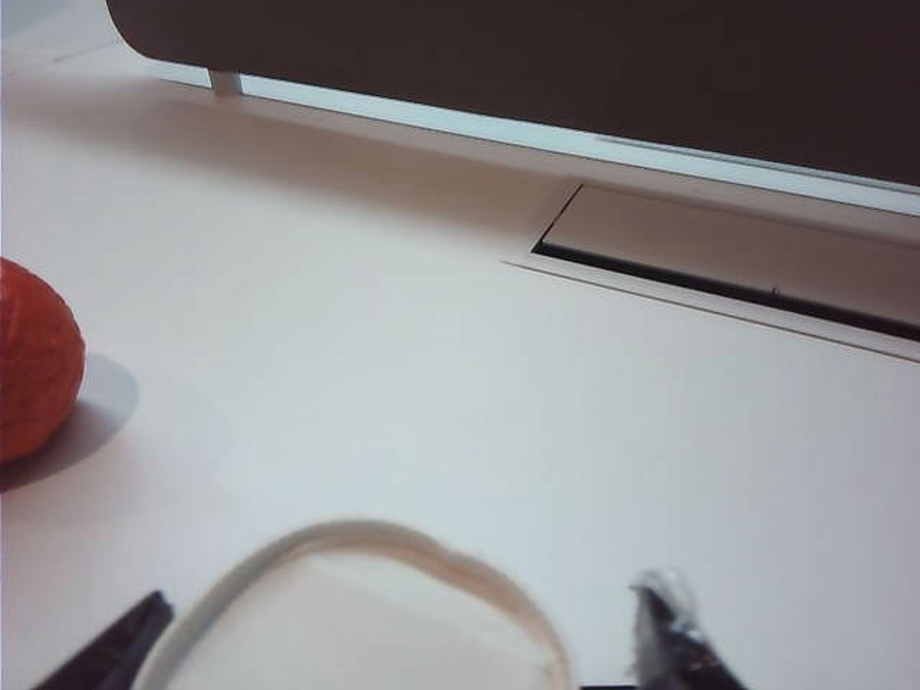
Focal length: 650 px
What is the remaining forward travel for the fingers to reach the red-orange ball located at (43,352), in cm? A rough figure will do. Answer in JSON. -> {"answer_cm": 11}
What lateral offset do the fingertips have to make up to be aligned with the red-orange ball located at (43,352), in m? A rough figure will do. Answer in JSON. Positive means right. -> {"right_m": -0.13}
